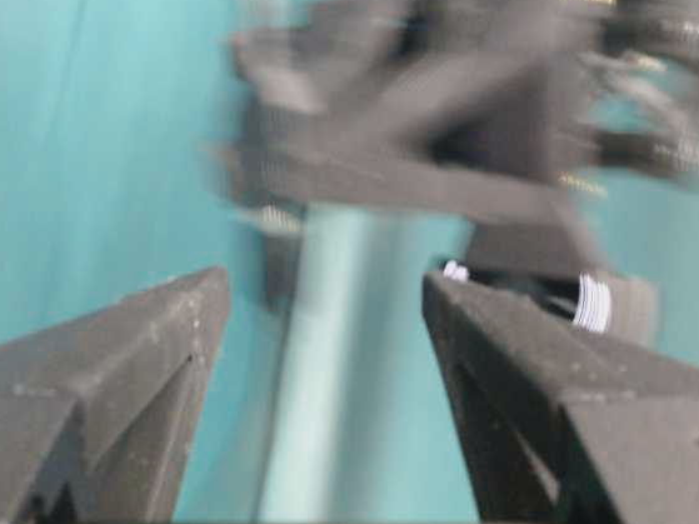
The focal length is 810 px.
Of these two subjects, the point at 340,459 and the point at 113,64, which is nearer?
the point at 113,64

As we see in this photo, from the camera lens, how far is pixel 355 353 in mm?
587

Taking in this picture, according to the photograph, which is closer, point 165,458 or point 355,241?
point 165,458

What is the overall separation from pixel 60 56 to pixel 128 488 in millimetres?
263

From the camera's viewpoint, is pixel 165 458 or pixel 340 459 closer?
pixel 165 458

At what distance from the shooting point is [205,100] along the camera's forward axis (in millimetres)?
434

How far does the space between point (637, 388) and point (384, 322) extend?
51.0 centimetres

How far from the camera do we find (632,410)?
3.03 inches

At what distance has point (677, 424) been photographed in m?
0.075

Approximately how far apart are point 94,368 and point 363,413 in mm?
512

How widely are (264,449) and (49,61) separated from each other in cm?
33.7

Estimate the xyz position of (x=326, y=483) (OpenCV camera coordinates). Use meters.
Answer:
(-0.016, 0.159, 0.580)

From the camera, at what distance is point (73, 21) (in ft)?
1.092

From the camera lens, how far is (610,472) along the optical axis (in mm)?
69

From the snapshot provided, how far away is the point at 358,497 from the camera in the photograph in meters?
0.583

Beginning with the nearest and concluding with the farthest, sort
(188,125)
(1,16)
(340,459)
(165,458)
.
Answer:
(165,458)
(1,16)
(188,125)
(340,459)

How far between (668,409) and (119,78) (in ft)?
1.094

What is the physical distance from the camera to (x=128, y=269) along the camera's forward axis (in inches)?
15.77

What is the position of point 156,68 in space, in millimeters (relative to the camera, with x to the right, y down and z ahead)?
(-92, -93, 390)

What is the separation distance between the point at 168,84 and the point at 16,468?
0.356 m

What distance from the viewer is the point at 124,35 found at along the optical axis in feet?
1.197

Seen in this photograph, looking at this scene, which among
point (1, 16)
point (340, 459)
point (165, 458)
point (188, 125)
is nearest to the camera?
point (165, 458)

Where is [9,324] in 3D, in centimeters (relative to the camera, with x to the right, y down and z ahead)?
(-14.1, 2.6, 33.5)
